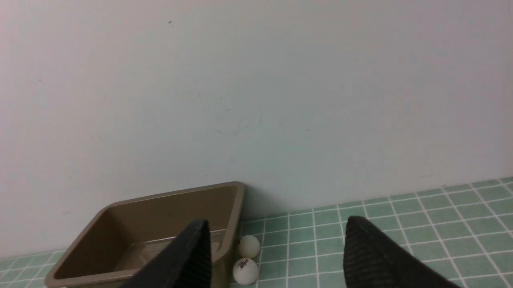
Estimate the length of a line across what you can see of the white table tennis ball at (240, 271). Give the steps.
Real span: about 3.9 cm
Endpoints: (232, 271), (257, 271)
Span in the image = 257 - 232 = 25 px
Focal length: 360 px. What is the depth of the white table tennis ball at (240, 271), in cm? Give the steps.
Distance from the camera = focal length * real span / span in the image = 360 * 3.9 / 25 = 56.2 cm
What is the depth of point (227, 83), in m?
0.620
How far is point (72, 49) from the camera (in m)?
0.615
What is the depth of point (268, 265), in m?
0.601
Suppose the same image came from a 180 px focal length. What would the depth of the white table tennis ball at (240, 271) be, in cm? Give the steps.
Distance from the camera = focal length * real span / span in the image = 180 * 3.9 / 25 = 28.1 cm
